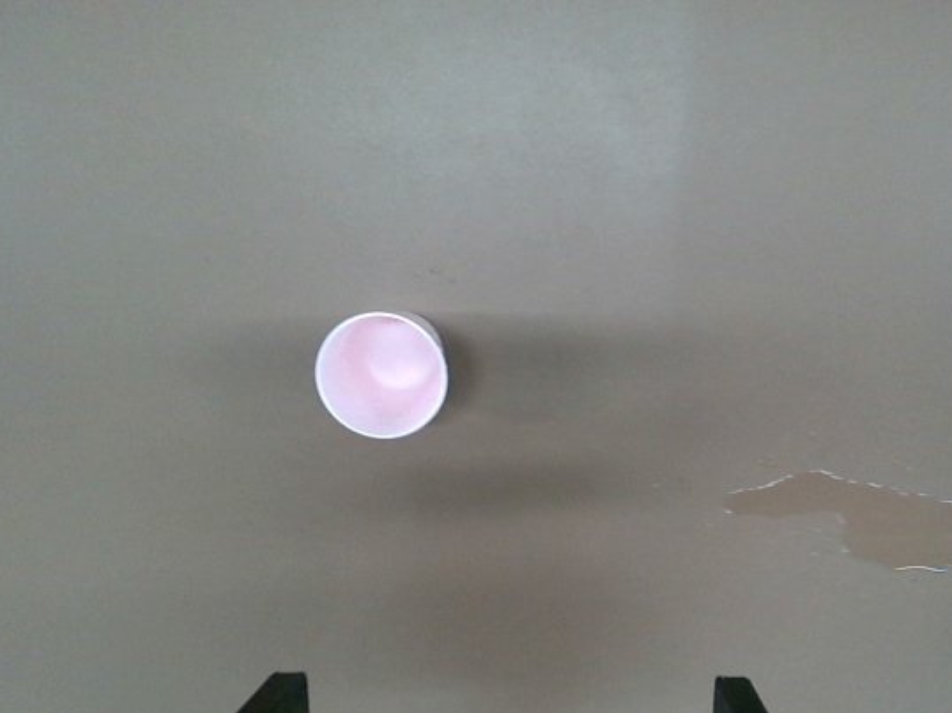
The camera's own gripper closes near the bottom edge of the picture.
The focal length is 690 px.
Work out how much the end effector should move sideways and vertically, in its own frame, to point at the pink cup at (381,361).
11.2 cm to the left, then 8.4 cm up.

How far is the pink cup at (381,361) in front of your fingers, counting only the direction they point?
31.9 cm.

